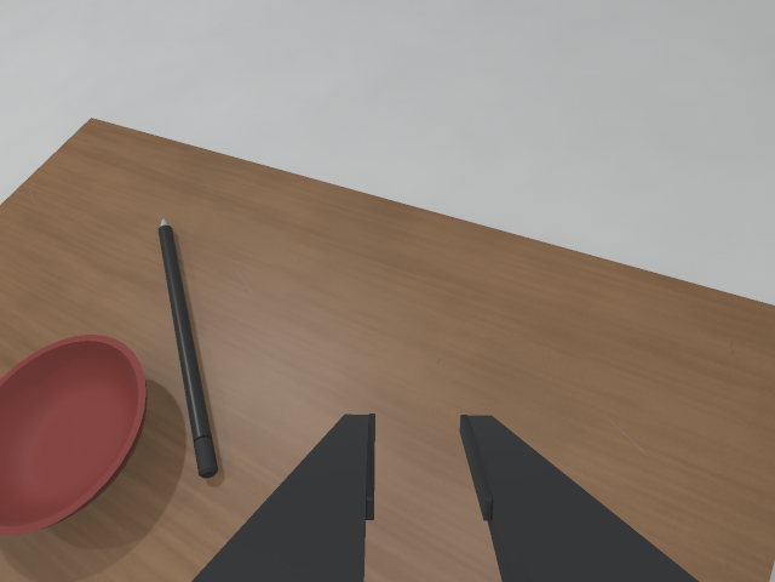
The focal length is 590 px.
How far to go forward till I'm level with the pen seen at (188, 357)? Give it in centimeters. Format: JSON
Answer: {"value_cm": 10.2}
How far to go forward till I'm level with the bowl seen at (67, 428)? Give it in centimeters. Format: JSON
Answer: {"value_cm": 9.3}
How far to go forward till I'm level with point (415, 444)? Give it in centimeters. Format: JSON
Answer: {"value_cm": 5.8}
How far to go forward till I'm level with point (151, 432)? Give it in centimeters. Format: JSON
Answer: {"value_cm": 8.7}
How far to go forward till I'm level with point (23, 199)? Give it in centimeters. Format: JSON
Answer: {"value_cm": 22.4}
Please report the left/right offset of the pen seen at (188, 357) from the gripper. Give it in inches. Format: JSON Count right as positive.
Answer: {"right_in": -3.5}
